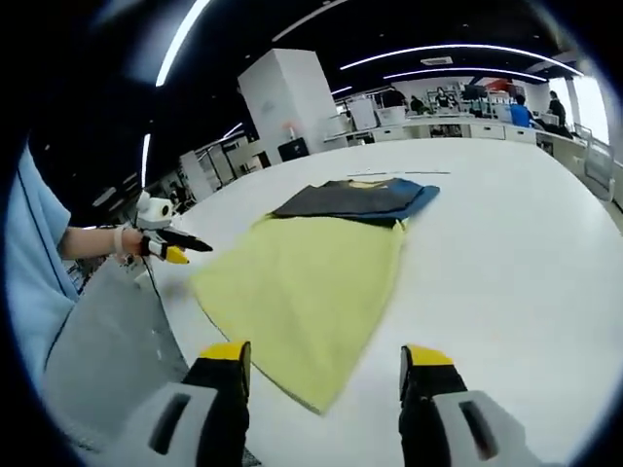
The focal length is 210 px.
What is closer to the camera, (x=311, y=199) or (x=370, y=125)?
(x=311, y=199)

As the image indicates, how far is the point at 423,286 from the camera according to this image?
0.586ft

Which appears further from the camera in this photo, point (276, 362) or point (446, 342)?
point (276, 362)

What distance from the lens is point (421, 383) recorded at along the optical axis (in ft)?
0.214

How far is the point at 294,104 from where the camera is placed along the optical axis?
2287 millimetres

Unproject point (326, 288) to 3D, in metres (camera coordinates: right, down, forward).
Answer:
(0.005, 0.042, 0.217)

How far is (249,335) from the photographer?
0.635ft

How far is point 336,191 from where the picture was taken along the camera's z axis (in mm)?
454

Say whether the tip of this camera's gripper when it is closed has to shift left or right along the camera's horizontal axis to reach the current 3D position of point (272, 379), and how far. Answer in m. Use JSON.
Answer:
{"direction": "left", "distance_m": 0.054}

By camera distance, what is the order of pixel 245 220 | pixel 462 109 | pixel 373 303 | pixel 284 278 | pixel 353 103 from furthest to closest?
1. pixel 462 109
2. pixel 353 103
3. pixel 245 220
4. pixel 284 278
5. pixel 373 303

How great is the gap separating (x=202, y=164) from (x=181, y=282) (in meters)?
6.115

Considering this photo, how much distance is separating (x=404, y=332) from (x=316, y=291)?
0.103 m

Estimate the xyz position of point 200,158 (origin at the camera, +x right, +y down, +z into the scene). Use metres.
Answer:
(-3.551, -2.664, 4.813)

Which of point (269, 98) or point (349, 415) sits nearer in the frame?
point (349, 415)

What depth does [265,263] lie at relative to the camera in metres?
0.301

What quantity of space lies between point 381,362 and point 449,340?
0.057 metres

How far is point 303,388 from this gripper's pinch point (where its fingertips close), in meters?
0.058

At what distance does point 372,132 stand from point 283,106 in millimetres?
1352

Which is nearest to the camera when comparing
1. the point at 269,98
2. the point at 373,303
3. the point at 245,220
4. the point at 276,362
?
the point at 276,362

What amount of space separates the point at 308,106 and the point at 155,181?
4653 millimetres

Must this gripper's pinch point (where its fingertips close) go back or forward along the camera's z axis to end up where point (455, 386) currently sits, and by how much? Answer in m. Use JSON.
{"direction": "back", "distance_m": 0.071}

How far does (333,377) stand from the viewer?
0.135 metres

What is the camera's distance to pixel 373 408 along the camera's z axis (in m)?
0.106

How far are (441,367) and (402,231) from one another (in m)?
0.198

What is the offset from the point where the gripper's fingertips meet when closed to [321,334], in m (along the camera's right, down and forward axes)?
(-0.011, 0.020, 0.043)

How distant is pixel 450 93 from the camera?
336.9 centimetres

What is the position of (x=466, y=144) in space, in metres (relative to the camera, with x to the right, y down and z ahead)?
(0.575, -0.417, 0.589)
